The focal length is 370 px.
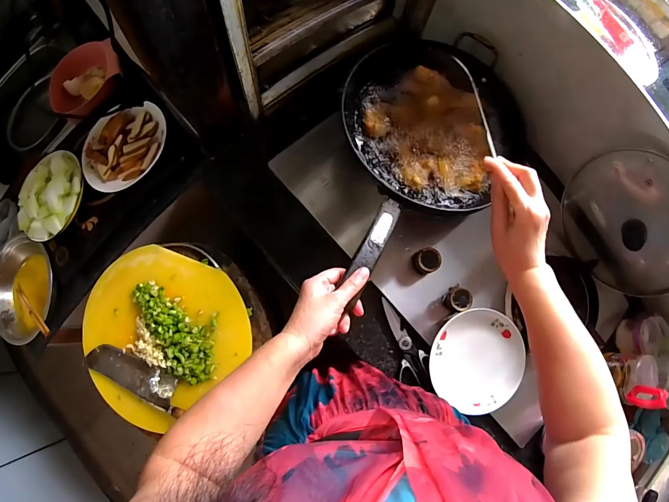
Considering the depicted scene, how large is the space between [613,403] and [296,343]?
346mm

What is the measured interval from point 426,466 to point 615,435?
0.651ft

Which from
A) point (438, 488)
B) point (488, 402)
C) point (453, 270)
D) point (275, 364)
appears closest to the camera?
point (438, 488)

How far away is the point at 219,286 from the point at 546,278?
1.754 ft

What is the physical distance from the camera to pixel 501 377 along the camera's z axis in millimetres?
619

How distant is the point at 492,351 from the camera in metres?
0.625

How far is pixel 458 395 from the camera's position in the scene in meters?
0.602

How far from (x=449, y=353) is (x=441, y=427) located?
0.320 meters

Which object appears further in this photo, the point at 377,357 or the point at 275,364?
the point at 377,357

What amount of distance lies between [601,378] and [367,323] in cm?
41.6

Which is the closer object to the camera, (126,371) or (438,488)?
(438,488)

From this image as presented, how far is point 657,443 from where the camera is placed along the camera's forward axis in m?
0.546

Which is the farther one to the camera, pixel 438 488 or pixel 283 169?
pixel 283 169

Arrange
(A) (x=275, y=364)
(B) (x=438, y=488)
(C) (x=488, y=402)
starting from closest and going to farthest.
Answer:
(B) (x=438, y=488) → (A) (x=275, y=364) → (C) (x=488, y=402)

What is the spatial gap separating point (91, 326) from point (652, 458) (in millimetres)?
1304

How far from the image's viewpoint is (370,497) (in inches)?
8.42

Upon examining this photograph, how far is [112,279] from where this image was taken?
0.639 metres

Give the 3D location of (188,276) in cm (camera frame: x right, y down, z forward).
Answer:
(-27.2, 4.3, 65.6)

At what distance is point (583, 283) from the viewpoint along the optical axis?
2.142ft

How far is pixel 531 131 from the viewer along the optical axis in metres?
0.712

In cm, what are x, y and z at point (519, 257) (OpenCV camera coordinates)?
(19.7, 0.4, 36.3)

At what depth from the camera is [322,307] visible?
1.363ft

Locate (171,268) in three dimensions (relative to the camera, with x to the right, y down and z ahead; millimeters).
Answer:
(-308, 29, 657)
